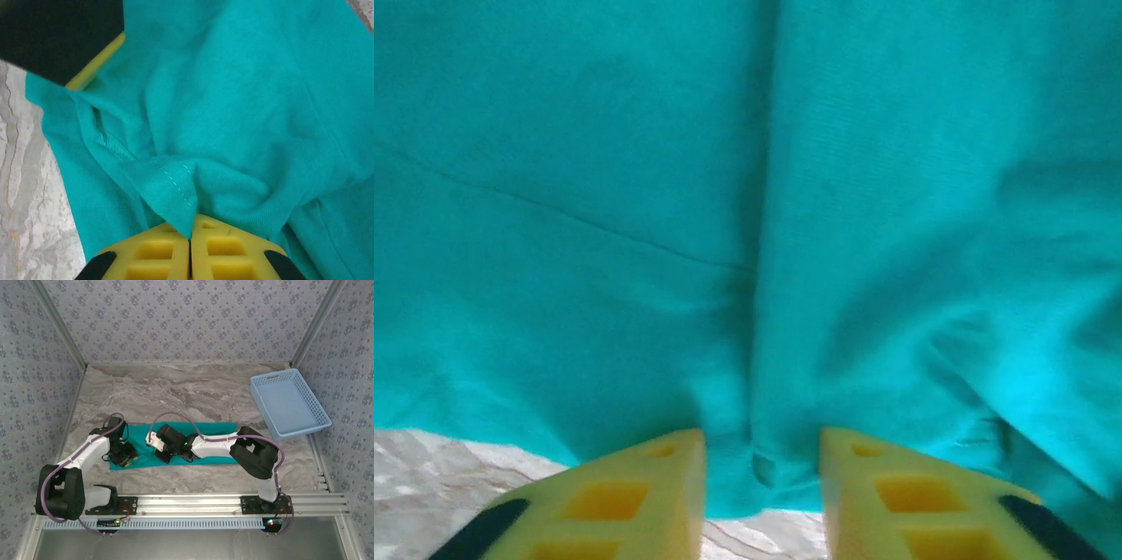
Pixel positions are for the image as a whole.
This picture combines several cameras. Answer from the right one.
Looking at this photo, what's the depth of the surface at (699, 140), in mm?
Somewhere near 72 mm.
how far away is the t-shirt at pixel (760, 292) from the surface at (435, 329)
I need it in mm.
About 56 mm apart.
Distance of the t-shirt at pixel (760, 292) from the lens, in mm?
Roughly 81 mm from the viewpoint.
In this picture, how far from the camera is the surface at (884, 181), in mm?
Depth: 72 mm.
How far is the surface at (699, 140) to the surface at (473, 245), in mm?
40 mm or so.
